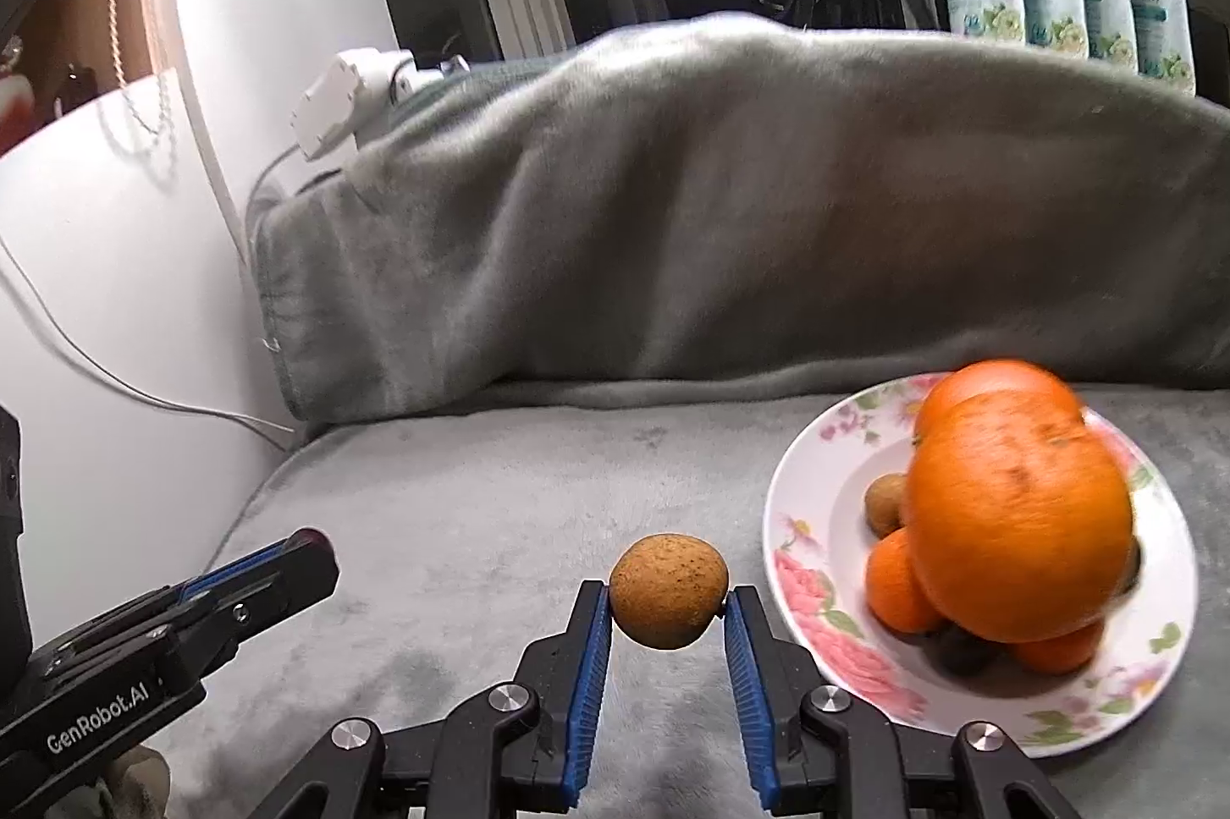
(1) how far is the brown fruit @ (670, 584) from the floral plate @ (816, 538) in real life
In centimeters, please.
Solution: 9.2 cm
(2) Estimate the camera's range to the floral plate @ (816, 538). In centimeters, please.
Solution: 18.7 cm
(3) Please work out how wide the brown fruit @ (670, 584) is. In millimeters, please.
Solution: 25 mm
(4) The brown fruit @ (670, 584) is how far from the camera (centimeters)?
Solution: 11.4 cm
